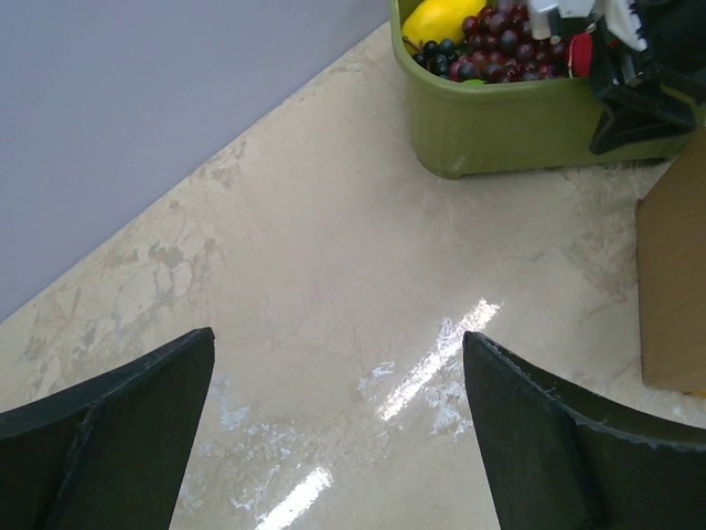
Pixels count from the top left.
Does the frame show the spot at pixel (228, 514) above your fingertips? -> No.
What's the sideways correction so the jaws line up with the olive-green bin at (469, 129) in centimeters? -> 11.4 cm right.
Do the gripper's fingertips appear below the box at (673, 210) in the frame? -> Yes.
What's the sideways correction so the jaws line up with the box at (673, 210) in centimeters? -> 29.5 cm right.
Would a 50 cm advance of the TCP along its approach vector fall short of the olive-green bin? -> No.
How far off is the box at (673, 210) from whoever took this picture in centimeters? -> 38.8 cm.
